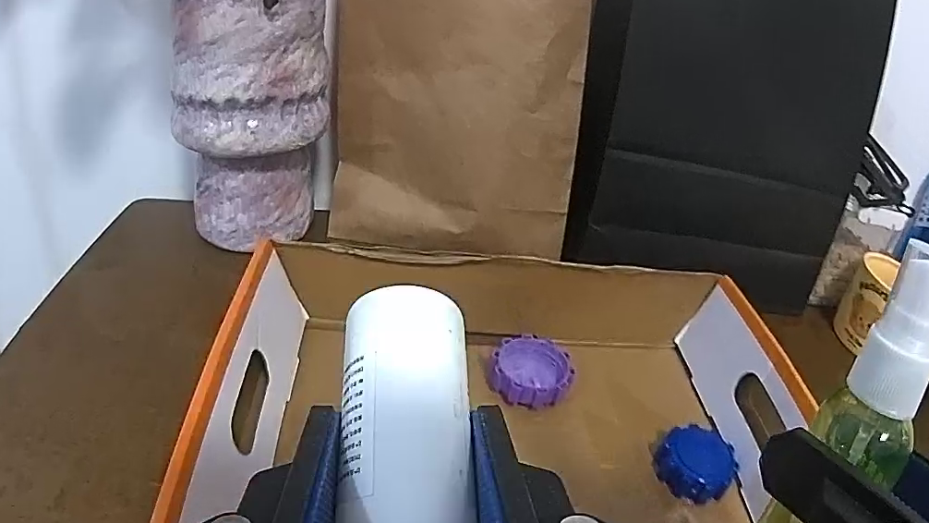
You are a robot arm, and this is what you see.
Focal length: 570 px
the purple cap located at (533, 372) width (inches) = 2.2
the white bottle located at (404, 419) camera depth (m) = 0.108
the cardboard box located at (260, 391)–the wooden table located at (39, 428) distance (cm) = 15.1
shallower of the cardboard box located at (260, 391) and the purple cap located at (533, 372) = cardboard box
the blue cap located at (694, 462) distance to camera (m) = 0.291
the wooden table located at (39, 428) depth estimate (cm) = 28.9
